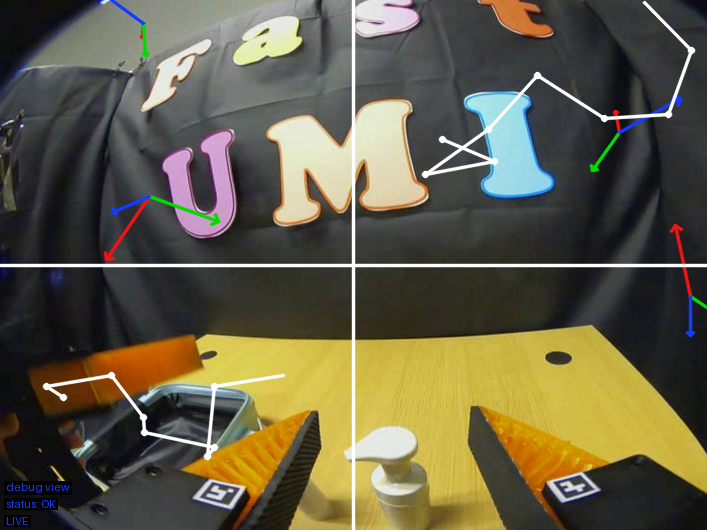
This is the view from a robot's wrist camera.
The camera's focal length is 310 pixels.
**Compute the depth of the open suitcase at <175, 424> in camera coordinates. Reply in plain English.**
The estimated depth of the open suitcase at <175, 424> from the camera is 17.2in.

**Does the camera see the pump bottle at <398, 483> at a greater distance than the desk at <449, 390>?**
no

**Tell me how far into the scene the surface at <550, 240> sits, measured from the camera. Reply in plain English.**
The estimated depth of the surface at <550, 240> from the camera is 24.2in.

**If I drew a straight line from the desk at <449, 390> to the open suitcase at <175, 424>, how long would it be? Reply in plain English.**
Straight-line distance, the desk at <449, 390> to the open suitcase at <175, 424>: 21.1in.

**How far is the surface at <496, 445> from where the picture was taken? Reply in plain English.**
Looking through the camera, the surface at <496, 445> is about 3.7in away.

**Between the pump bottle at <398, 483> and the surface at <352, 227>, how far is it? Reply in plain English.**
The straight-line distance between the surface at <352, 227> and the pump bottle at <398, 483> is 24.6in.

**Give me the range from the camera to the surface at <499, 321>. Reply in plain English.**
The distance between the lens and the surface at <499, 321> is 26.8in.

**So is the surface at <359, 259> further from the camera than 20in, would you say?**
yes

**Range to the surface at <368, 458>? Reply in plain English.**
The z-distance from the camera to the surface at <368, 458> is 7.0in.

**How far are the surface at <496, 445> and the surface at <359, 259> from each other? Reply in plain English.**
The segment joining the surface at <496, 445> and the surface at <359, 259> has a length of 25.9in.

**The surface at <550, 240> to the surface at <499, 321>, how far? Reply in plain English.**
Taking depth into account, the surface at <550, 240> and the surface at <499, 321> are 10.3in apart.

